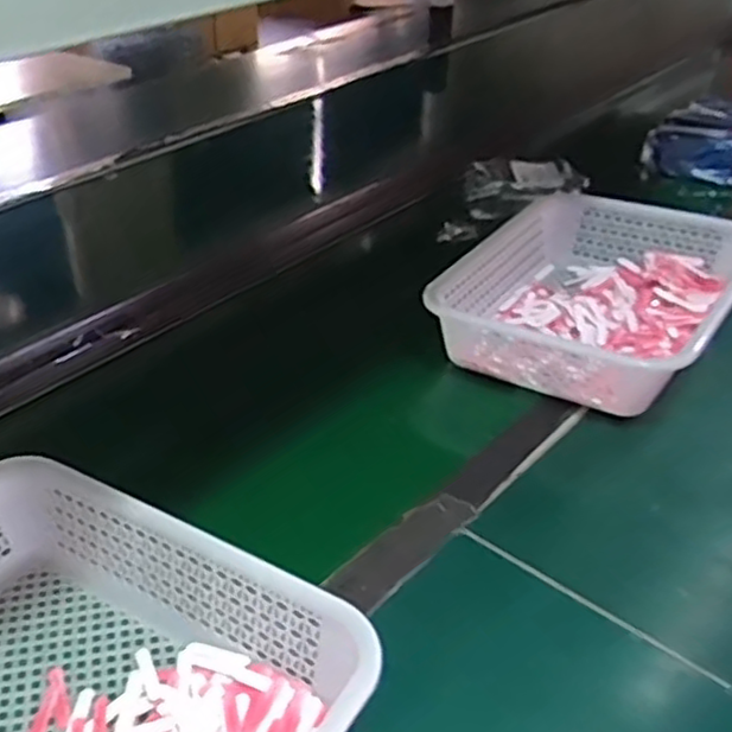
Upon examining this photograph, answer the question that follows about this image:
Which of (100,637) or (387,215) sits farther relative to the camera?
(387,215)

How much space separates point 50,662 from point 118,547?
0.097 m

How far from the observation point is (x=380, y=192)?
1.238m

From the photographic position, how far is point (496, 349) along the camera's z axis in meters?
0.833

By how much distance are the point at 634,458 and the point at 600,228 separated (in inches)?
16.39

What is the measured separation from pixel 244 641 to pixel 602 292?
65.5 cm

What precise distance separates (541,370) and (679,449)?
5.77 inches

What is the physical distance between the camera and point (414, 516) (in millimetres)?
671

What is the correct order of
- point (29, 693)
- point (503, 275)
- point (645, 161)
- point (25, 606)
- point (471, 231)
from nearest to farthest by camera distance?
1. point (29, 693)
2. point (25, 606)
3. point (503, 275)
4. point (471, 231)
5. point (645, 161)

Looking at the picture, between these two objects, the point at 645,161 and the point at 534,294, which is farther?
the point at 645,161

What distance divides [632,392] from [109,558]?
0.506 metres

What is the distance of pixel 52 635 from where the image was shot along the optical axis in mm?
550

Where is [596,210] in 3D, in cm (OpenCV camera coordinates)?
(28.9, -19.4, 107.8)

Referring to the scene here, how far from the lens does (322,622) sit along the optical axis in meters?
0.488

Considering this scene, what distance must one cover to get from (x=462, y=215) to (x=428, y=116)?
1.159m

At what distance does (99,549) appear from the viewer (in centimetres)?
58.4

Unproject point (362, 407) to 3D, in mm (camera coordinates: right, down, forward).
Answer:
(-6, 50, 915)

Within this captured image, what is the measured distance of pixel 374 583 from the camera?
2.007ft

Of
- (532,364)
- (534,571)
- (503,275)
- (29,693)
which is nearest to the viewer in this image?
(29,693)

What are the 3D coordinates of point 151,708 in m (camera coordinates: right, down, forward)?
(-0.145, 0.232, 0.495)

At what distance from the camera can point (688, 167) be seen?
139.8 cm

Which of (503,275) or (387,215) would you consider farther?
(387,215)

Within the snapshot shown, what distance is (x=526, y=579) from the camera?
24.88 inches
